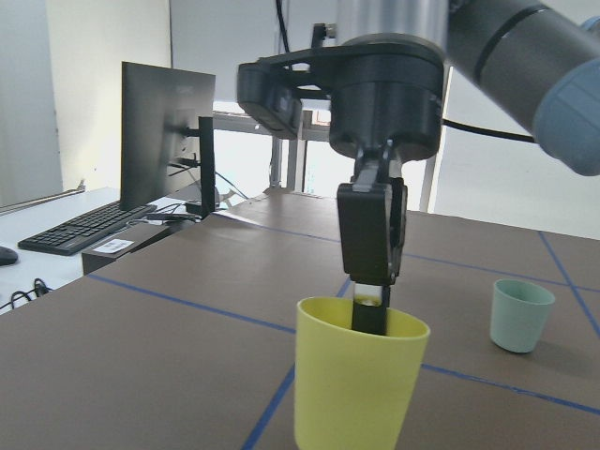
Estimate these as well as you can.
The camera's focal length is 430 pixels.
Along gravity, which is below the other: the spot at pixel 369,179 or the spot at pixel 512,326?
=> The spot at pixel 512,326
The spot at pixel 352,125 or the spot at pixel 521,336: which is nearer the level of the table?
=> The spot at pixel 521,336
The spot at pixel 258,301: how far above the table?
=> 0.000 m
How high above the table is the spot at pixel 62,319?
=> 0.000 m
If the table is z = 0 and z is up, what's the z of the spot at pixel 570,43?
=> 0.373 m
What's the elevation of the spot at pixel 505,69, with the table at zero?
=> 0.353 m
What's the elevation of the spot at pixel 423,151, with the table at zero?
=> 0.295 m
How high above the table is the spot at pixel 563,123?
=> 0.319 m
